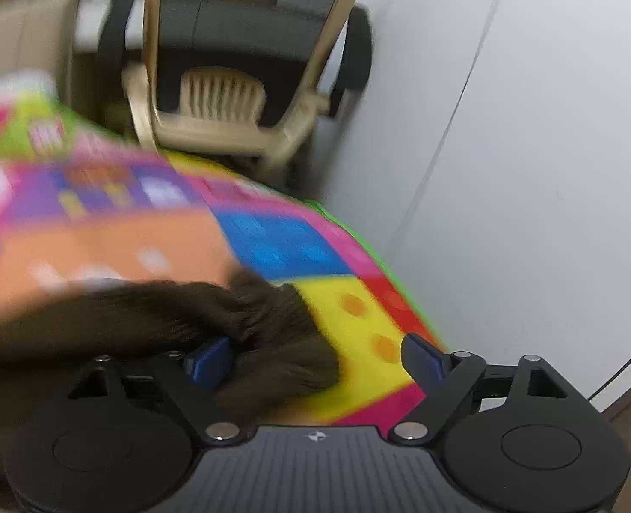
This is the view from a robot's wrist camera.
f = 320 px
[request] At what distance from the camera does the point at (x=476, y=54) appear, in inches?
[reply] 13.1
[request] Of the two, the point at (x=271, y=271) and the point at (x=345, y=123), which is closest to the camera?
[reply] point at (x=271, y=271)
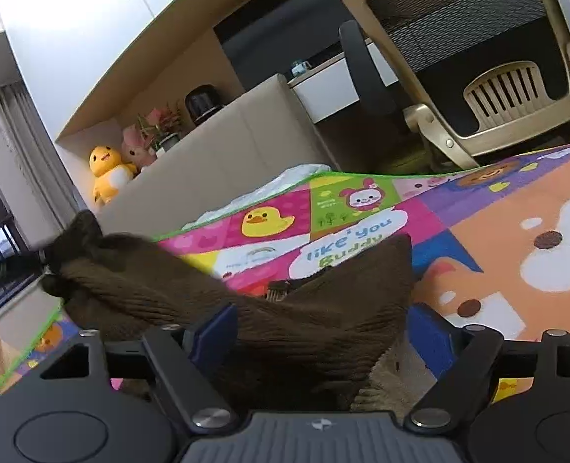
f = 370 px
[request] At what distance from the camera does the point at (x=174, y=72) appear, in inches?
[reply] 71.4
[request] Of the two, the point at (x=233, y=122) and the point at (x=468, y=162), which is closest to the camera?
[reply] point at (x=468, y=162)
